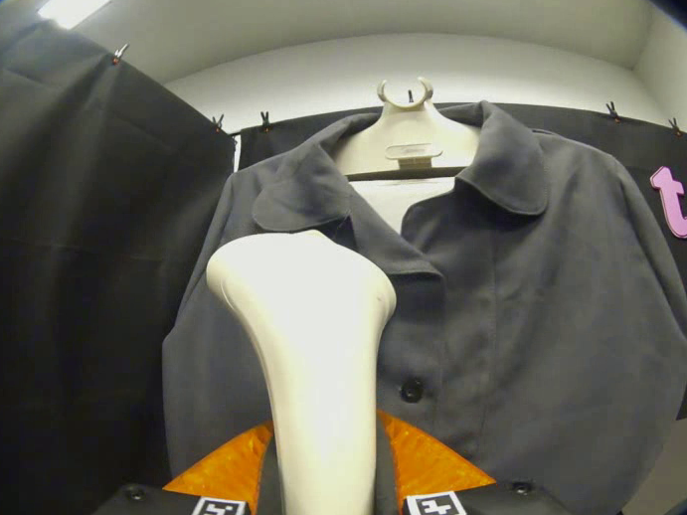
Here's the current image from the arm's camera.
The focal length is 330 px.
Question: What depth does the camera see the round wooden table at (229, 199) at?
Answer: I can't answer that: there isn't a round wooden table in the photo.

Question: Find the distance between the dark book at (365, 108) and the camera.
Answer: I can't find the dark book in this picture.

Question: How far is the surface at (392, 207) from me, looking through this camera?
Answer: The camera's distance to the surface at (392, 207) comes out to 9.7 in.

Question: Where along the depth axis is the white garment steamer, counting from the camera?
Answer: From where the picture was taken, the white garment steamer is about 4.5 in away.

